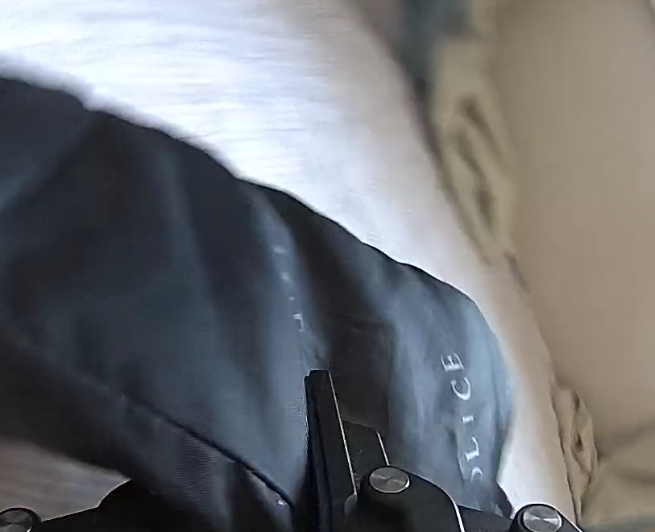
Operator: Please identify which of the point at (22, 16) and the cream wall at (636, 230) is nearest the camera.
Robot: The point at (22, 16) is in front.
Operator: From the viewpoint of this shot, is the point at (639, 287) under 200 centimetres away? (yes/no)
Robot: yes
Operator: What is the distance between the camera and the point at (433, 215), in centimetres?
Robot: The camera is 63.8 centimetres from the point at (433, 215).
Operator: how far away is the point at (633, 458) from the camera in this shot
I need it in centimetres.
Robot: Roughly 90.6 centimetres from the viewpoint.
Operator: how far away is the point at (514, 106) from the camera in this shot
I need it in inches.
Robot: 32.7 inches or so.
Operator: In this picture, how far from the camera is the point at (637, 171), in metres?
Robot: Around 0.785 metres.
